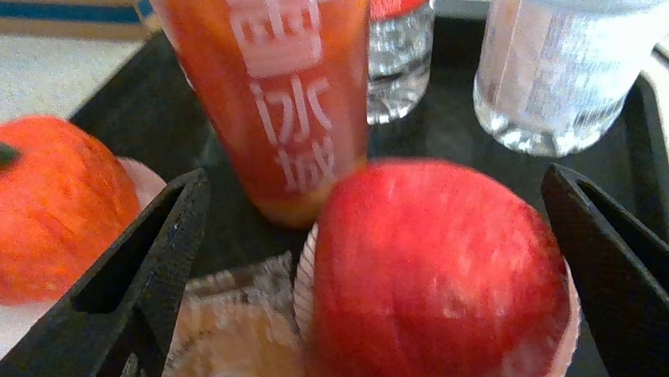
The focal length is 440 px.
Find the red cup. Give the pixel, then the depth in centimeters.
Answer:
[285,71], 14.2 centimeters

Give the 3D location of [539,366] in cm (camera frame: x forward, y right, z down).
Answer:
(11.1, 5.3, 4.6)

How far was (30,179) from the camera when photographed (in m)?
0.170

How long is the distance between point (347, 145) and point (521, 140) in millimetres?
109

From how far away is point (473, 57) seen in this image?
0.282 m

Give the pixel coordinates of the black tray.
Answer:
(148, 113)

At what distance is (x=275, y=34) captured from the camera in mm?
130

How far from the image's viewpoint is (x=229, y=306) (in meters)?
0.163

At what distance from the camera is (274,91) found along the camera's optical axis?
147 mm

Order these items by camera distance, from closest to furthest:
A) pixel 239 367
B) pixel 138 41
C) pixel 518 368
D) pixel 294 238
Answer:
pixel 518 368 < pixel 239 367 < pixel 294 238 < pixel 138 41

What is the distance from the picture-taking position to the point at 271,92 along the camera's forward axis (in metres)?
0.148

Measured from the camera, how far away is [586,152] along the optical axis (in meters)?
0.233

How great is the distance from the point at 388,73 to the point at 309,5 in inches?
4.46

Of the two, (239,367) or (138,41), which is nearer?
(239,367)

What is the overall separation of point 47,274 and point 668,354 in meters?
0.198

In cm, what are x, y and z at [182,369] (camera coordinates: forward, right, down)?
(15.0, -5.3, 6.3)

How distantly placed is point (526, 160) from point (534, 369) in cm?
15.4

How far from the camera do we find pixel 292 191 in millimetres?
192
